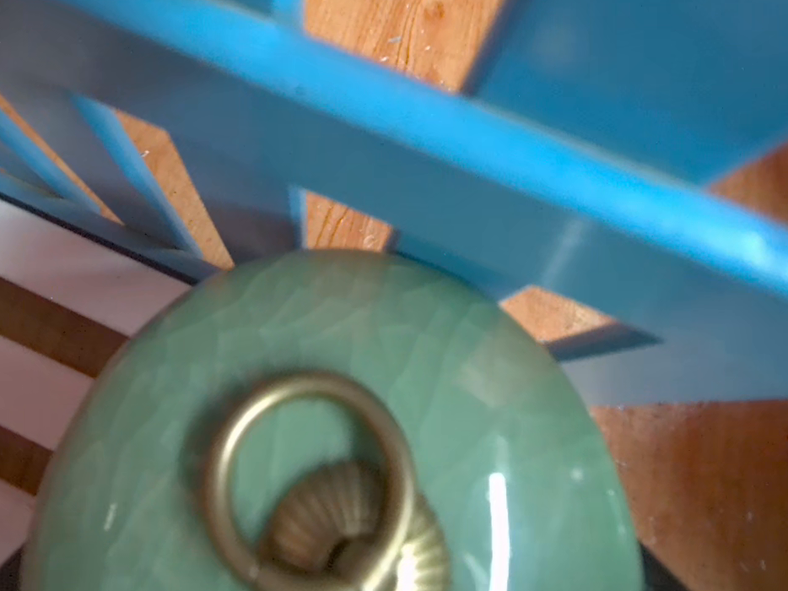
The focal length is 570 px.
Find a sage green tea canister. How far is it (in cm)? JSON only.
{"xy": [333, 550], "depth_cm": 5.9}
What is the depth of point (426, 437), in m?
0.065
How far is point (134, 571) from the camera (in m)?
0.061
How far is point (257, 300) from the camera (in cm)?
7.4
